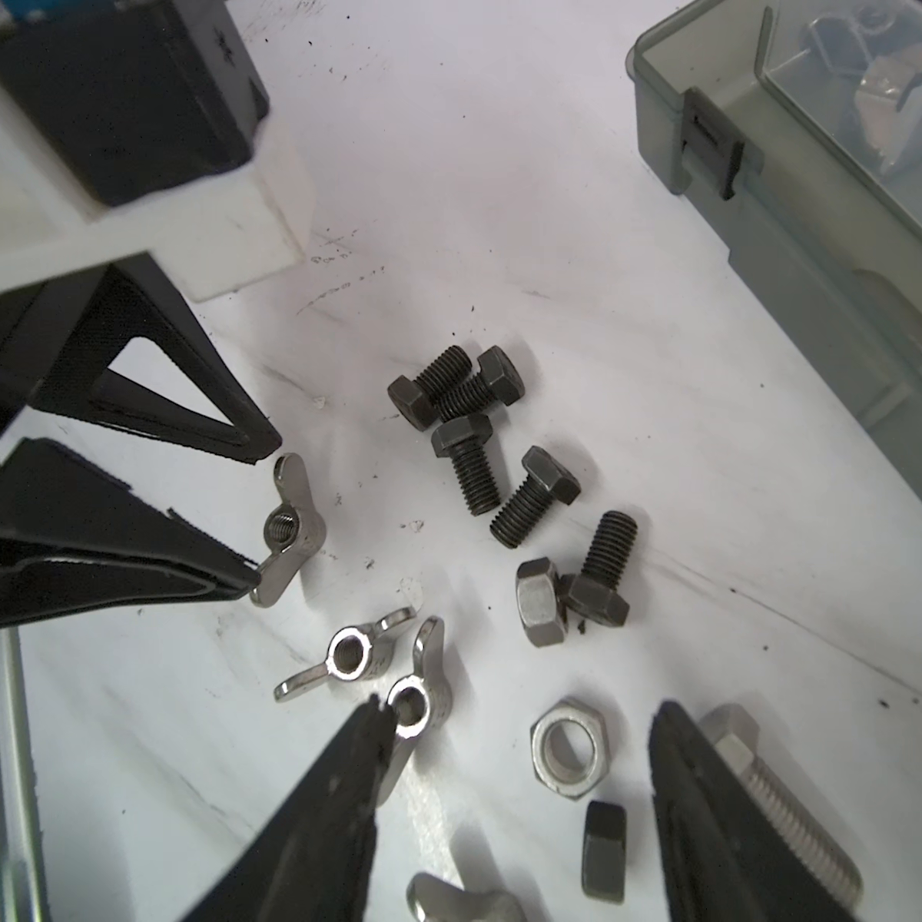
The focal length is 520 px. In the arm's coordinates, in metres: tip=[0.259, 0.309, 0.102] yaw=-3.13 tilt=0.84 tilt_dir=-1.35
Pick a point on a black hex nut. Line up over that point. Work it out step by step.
Black hex nut: at (605, 820)
Where the gripper would land: (567, 684)
Error right in the picture ≈ 0.012 m
Error up in the picture ≈ -0.032 m
Picture right, in the arm's axes = (cos(yaw), sin(yaw)) = (cos(-3.13), sin(-3.13)) = (-1.000, -0.012)
Picture up, in the arm's axes = (-sin(yaw), cos(yaw)) = (0.012, -1.000)
Move = error right * picture right + error up * picture up = 0.012 * (-1.000, -0.012) + (-0.032) * (0.012, -1.000) = (-0.012, 0.032) m
Target = tip + move = (0.259, 0.309) + (-0.012, 0.032) = (0.247, 0.341) m
Distance to move = sqrt((-0.012)^2 + 0.032^2) = 0.034 m
Lined up before the move (within 0.02 m)? 0.034 >= 0.02, so no
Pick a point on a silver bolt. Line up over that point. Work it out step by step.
Silver bolt: at (728, 724)
Where the gripper would land: (567, 684)
Error right in the picture ≈ 0.048 m
Error up in the picture ≈ -0.007 m
Picture right, in the arm's axes = (cos(yaw), sin(yaw)) = (cos(-3.13), sin(-3.13)) = (-1.000, -0.012)
Picture up, in the arm's axes = (-sin(yaw), cos(yaw)) = (0.012, -1.000)
Move = error right * picture right + error up * picture up = 0.048 * (-1.000, -0.012) + (-0.007) * (0.012, -1.000) = (-0.048, 0.006) m
Target = tip + move = (0.259, 0.309) + (-0.048, 0.006) = (0.211, 0.315) m
Distance to move = sqrt((-0.048)^2 + 0.006^2) = 0.048 m
Lined up before the move (within 0.02 m)? 0.048 >= 0.02, so no
